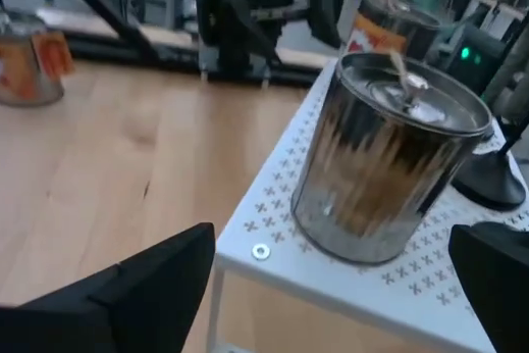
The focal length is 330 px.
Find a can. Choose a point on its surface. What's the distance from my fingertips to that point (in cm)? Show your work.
Where the fingertips would meet: pixel (337, 239), depth ≈ 10.9 cm
Can: pixel (399, 136), depth ≈ 13.6 cm
Forward = object depth - fingertip depth = 13.6 - 10.9 = 2.7 cm
Right of the fingertips ≈ 2.8 cm
Down from the fingertips ≈ -3.7 cm
Distance = √(forward² + right² + down²) = √(2.7² + 2.8² + (-3.7)²) = 5.4 cm
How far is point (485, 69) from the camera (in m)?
3.080
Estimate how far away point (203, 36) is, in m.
0.380
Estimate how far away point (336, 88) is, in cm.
14.6
